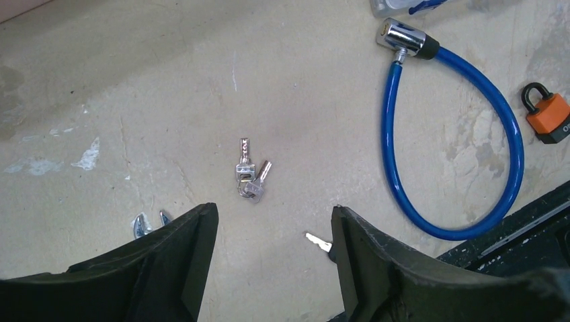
Prompt: From the camera's view, does putting your hand on the right side of the small orange padlock at (549, 113) and pushing move the small orange padlock at (549, 113) toward the small key at (254, 187)?
Response: yes

Prompt: If a waterline drawn on the image rose steadily from its bottom edge, which of the small key at (254, 187) or the small orange padlock at (549, 113) would it reach first?
Response: the small key

Prompt: If a printed copy of the photo were rotated by 180 degrees twice, where would the small orange padlock at (549, 113) be, right or left?
Response: right

Prompt: If you slide a card upward over the picture from the bottom, which of the small orange padlock at (549, 113) or the small key at (254, 187) disappears sooner?
Response: the small key

